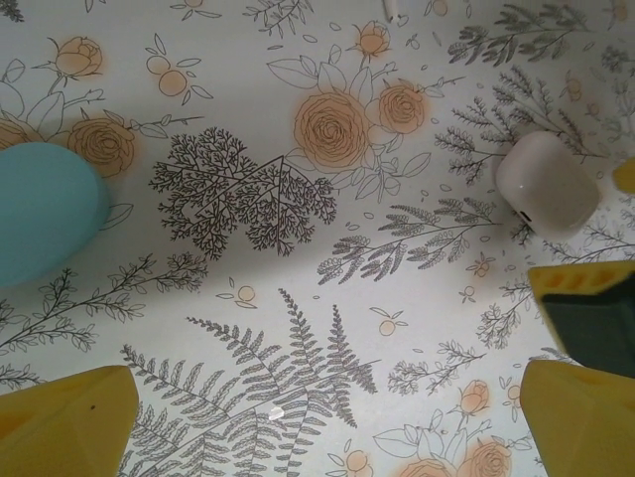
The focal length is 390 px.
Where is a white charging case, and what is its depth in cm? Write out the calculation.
Location: (543, 183)
Opposite edges: (513, 147), (582, 226)
Size in the image = √((582 - 513)² + (226 - 147)²) = 105 px
Real size ≈ 5.8 cm
Distance from the camera = focal length · real size / size in the image = 390 · 5.8 / 105 = 21.5 cm
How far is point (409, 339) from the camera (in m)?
0.201
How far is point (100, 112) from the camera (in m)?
0.168
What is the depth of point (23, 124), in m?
0.160
